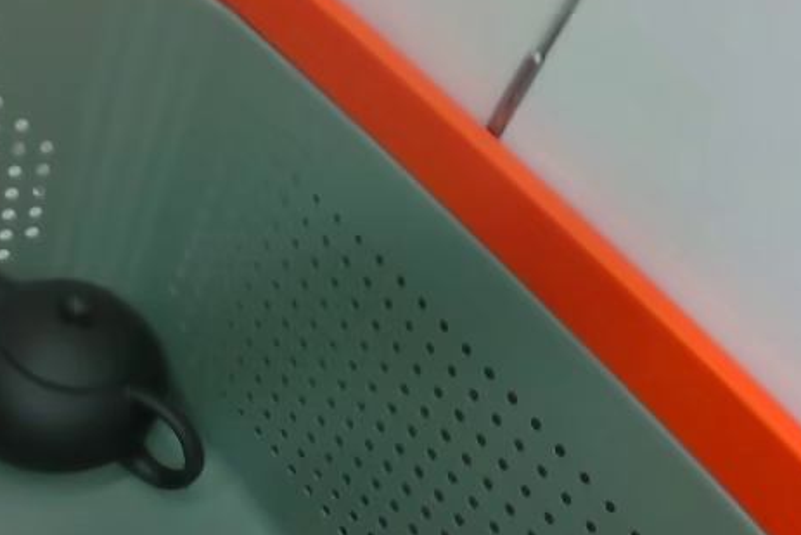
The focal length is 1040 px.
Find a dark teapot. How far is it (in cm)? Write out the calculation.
Location: (56, 380)
Edges: (64, 470), (94, 286)
Size in pixels = √((94 − 64)² + (470 − 286)²) = 186 px
Physical size ≈ 7.0 cm
Depth = focal length × physical size / size in pixels = 1040 × 7.0 / 186 = 39.1 cm
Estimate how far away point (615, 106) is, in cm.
26.4
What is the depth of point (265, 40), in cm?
33.3
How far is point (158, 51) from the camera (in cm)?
35.0
